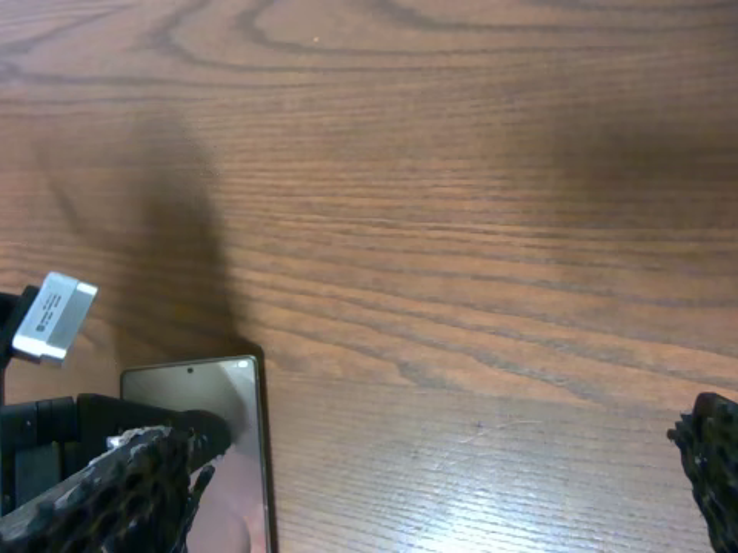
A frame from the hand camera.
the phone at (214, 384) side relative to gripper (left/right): left
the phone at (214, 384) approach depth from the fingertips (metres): 0.180
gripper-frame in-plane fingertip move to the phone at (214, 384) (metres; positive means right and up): (-0.127, -0.120)
